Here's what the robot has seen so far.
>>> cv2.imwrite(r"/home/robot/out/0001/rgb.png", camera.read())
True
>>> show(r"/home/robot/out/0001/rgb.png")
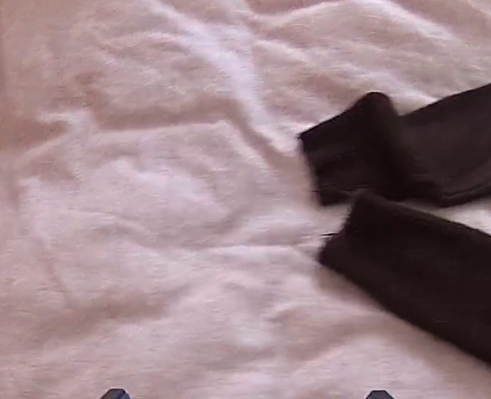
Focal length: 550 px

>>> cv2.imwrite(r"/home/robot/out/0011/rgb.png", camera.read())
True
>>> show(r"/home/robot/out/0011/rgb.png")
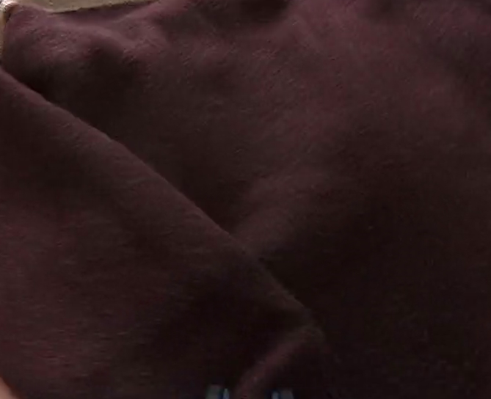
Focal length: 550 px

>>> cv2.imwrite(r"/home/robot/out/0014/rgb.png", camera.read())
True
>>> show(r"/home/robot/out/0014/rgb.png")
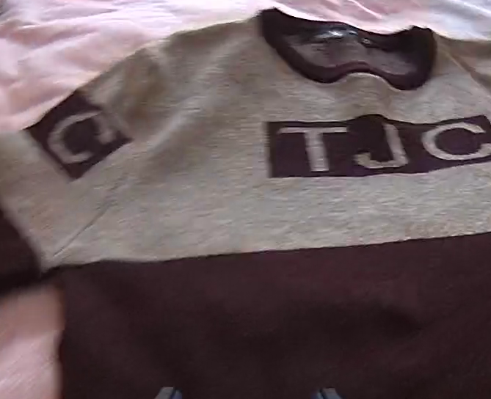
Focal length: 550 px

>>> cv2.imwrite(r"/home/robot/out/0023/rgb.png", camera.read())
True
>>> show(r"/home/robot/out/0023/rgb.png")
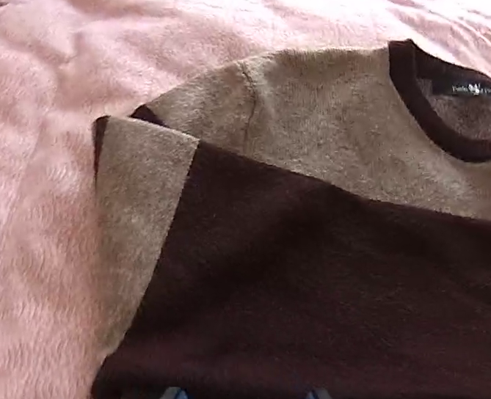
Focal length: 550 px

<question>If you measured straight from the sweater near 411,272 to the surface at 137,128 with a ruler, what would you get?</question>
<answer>145 millimeters</answer>
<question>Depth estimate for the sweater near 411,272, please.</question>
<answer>236 millimeters</answer>
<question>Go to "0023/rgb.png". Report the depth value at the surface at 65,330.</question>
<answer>216 millimeters</answer>
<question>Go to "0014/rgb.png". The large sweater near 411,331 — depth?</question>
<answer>209 millimeters</answer>
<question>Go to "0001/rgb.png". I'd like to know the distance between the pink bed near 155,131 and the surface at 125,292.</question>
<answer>132 millimeters</answer>
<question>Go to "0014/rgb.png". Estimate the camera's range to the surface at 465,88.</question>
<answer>382 millimeters</answer>
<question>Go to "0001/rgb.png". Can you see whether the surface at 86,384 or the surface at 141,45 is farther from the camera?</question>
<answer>The surface at 141,45</answer>
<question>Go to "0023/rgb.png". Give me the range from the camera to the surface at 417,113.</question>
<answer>299 millimeters</answer>
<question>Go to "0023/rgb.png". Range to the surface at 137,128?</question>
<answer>261 millimeters</answer>
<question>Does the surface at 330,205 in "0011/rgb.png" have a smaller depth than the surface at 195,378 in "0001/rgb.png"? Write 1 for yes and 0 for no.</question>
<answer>1</answer>
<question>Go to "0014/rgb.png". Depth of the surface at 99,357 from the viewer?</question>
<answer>215 millimeters</answer>
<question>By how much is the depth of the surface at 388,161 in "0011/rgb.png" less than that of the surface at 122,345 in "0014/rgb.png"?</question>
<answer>34 millimeters</answer>
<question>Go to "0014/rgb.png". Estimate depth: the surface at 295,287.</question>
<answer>233 millimeters</answer>
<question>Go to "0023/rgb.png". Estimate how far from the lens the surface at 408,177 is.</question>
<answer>281 millimeters</answer>
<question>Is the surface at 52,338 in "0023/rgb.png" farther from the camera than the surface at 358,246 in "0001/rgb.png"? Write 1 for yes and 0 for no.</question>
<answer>0</answer>
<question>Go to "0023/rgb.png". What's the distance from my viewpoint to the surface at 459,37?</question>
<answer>383 millimeters</answer>
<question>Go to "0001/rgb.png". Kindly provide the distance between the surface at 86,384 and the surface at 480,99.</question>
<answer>342 millimeters</answer>
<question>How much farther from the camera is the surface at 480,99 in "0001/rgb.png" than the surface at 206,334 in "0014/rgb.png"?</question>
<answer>180 millimeters</answer>
